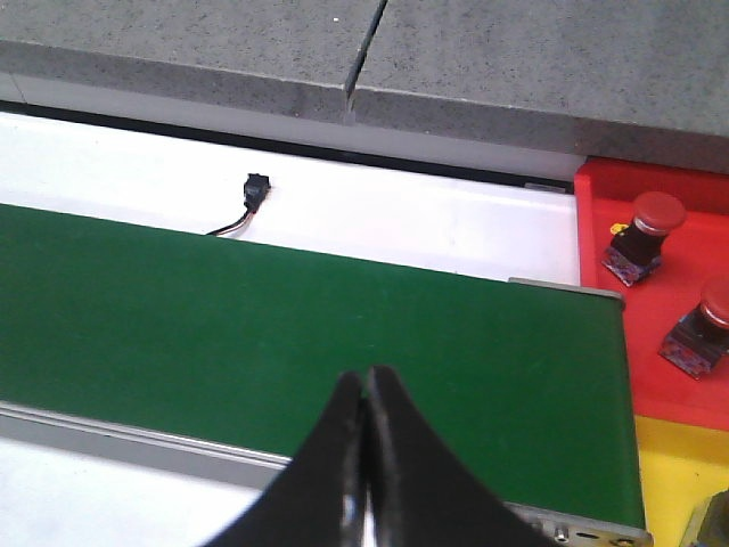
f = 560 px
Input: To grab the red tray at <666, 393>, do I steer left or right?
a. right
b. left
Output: a.
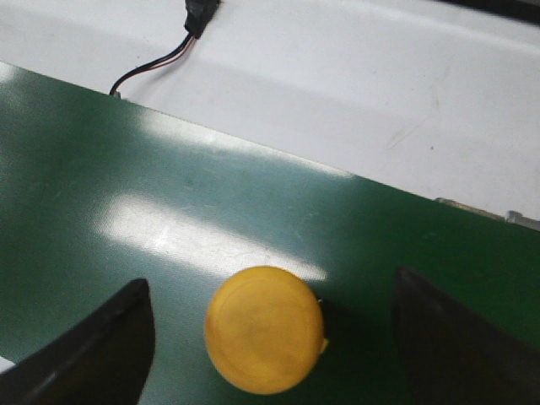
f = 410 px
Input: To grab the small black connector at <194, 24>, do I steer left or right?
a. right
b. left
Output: b.
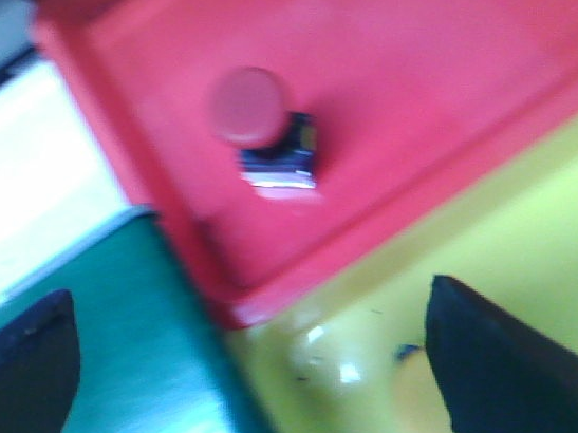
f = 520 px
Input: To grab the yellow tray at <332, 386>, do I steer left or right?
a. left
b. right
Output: b.
